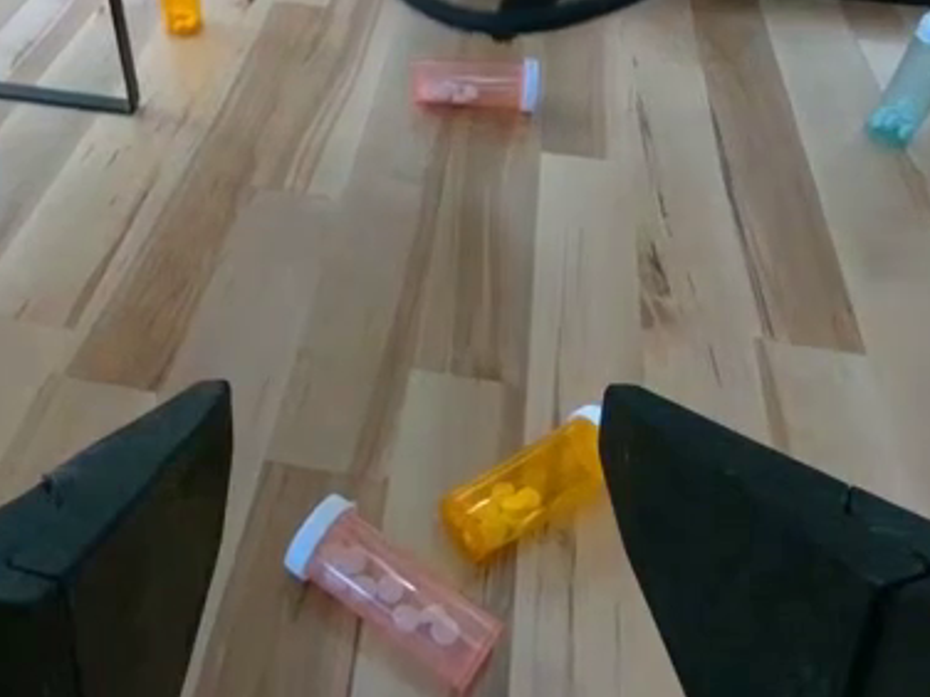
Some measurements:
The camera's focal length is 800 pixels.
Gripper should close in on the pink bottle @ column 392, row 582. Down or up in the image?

down

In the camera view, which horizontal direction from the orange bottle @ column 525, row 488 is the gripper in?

left

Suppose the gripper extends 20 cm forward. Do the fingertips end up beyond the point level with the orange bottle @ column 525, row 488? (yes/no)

yes

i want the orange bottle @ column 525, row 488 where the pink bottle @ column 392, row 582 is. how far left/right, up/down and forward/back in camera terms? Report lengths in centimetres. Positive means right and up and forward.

(-4.5, -2.1, -2.6)

